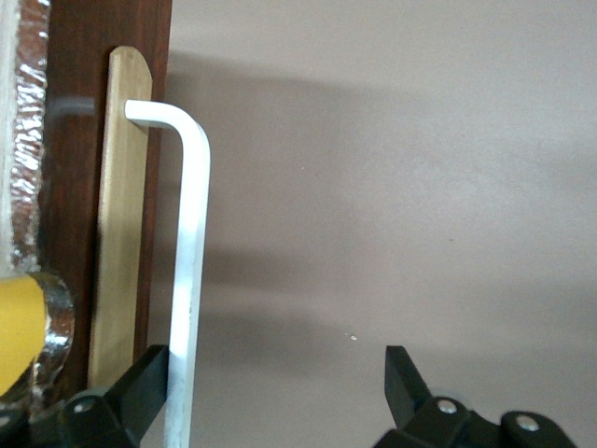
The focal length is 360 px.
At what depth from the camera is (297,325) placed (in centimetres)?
28.6

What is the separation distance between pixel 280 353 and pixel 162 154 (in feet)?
0.611

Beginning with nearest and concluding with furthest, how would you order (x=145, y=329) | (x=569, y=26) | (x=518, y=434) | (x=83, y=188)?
(x=518, y=434) → (x=83, y=188) → (x=145, y=329) → (x=569, y=26)

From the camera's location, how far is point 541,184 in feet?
0.877

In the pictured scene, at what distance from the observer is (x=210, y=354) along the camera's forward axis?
29.4 cm

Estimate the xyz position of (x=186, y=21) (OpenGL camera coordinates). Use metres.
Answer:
(-0.093, 0.167, -0.289)

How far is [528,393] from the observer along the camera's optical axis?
0.272 meters

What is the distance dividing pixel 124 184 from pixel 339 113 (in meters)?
0.183

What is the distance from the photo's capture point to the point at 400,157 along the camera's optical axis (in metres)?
0.276

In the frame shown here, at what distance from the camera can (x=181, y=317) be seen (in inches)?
5.41

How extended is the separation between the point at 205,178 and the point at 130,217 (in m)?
0.040

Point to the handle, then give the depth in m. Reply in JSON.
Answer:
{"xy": [188, 243], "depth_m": 0.135}

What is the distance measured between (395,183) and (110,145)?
0.202 metres

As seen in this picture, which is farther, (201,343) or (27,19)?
(201,343)

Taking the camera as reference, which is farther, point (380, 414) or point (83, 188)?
point (380, 414)

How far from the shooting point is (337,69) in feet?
0.914

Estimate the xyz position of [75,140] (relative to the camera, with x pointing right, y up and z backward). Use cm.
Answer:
(-7.8, 3.0, -12.3)

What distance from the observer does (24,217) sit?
0.109 meters
